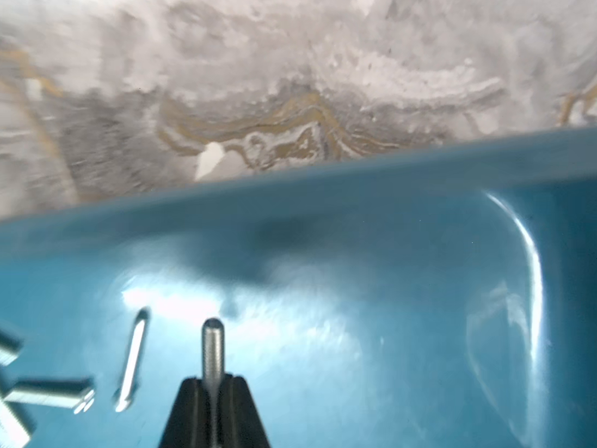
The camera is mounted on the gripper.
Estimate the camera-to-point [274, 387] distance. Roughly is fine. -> That's 14 centimeters.
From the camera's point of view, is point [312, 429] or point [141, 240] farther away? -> Point [312, 429] is the more distant one.
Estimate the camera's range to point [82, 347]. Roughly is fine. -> 13 centimeters from the camera.
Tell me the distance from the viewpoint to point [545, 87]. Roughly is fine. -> Roughly 12 centimeters.
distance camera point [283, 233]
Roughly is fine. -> Its depth is about 12 centimeters.
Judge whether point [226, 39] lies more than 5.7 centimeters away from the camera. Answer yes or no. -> Yes.
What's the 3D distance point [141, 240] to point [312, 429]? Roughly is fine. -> I get 9 centimeters.
